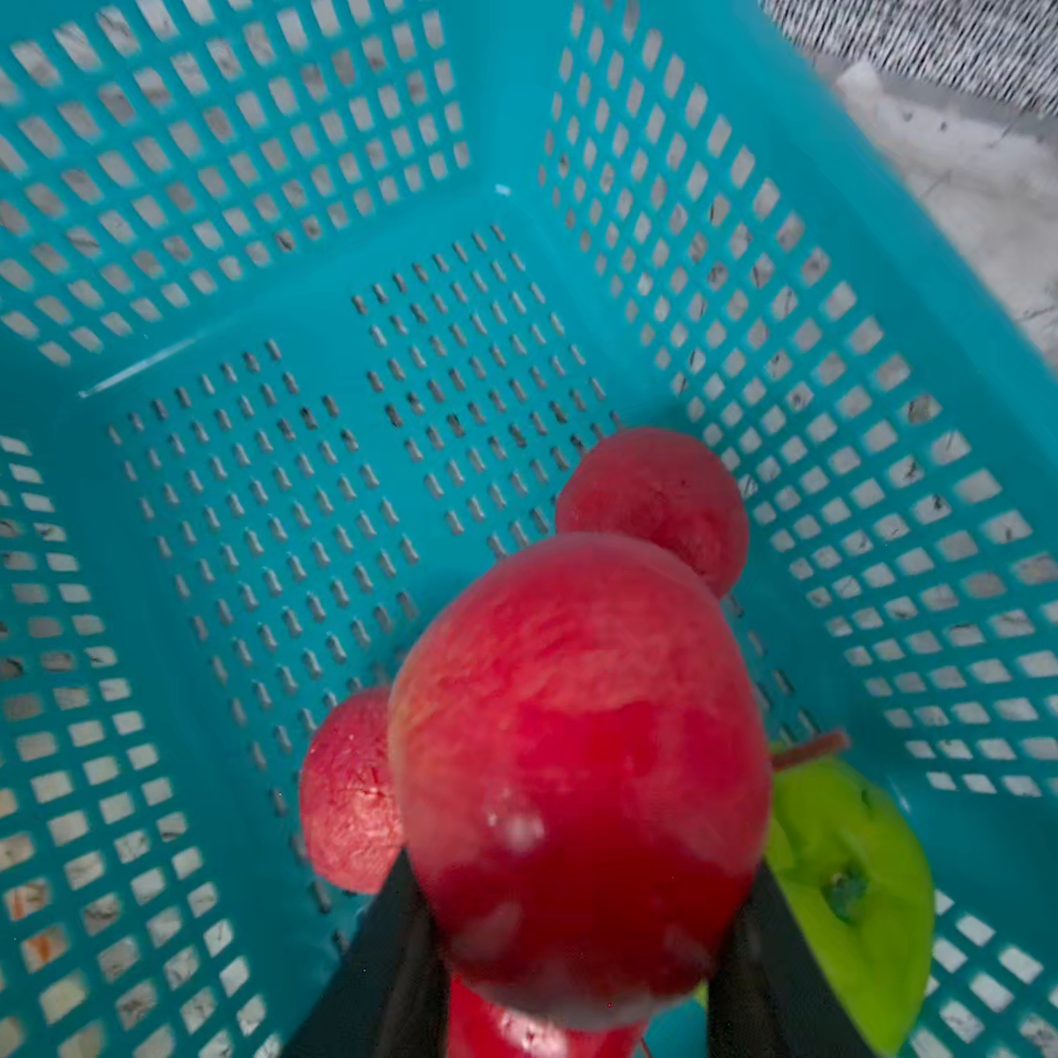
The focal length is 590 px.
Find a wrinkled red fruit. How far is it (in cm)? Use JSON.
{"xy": [577, 747], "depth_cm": 6.3}
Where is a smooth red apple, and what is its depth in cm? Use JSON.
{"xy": [348, 809], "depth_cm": 15.1}
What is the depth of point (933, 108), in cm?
28.6
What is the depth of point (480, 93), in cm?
21.8
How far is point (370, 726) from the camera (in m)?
0.159
